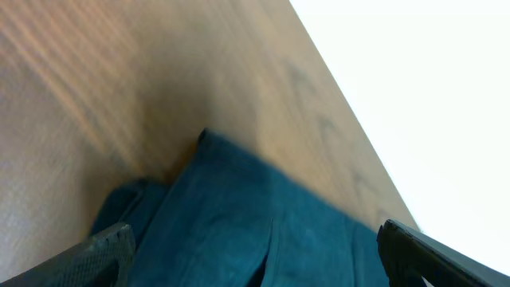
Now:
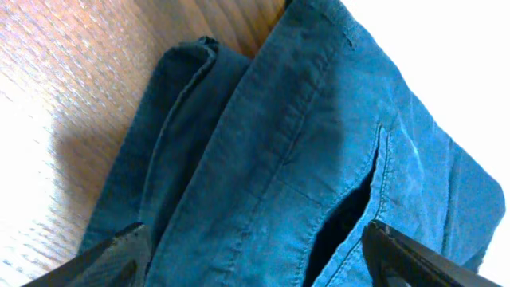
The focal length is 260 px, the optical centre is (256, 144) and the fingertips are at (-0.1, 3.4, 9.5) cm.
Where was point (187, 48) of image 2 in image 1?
[125, 188]
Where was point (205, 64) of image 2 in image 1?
[136, 198]
